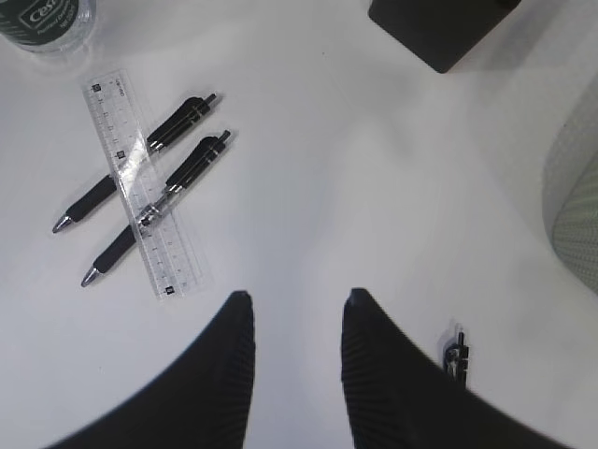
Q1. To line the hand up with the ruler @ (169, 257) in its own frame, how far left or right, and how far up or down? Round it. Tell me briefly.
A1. Shift 9 centimetres to the left and 10 centimetres down.

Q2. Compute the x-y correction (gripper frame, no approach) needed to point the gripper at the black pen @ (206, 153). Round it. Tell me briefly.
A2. Move 6 centimetres to the left and 3 centimetres down.

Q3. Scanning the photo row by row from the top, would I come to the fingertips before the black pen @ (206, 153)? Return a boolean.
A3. False.

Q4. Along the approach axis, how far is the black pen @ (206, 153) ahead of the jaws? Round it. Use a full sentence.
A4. Along where the gripper points, the separation between its tips and the black pen @ (206, 153) is 22 centimetres.

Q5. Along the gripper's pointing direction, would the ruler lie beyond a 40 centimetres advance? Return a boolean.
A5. false

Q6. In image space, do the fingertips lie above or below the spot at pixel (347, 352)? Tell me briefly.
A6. The fingertips appear above the spot at pixel (347, 352) in the 2D image.

